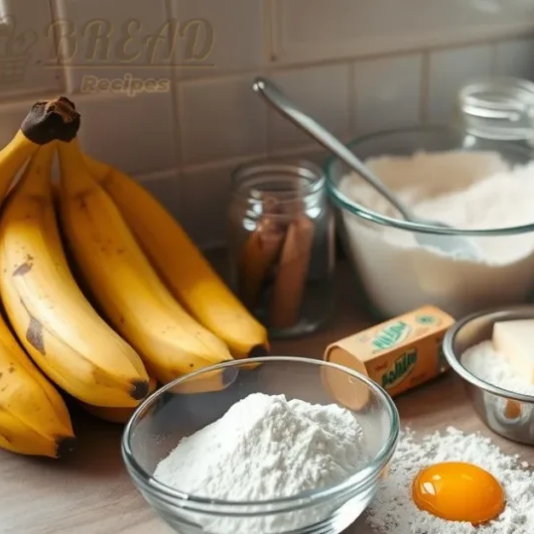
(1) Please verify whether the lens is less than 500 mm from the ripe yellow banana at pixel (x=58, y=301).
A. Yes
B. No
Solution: B.
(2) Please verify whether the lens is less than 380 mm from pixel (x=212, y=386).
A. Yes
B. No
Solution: B.
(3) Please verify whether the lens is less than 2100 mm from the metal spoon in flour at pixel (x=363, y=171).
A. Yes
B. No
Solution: A.
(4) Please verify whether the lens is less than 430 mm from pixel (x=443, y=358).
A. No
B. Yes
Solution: A.
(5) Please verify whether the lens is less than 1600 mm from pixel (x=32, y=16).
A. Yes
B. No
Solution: A.
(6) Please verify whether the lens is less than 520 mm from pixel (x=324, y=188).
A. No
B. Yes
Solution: A.
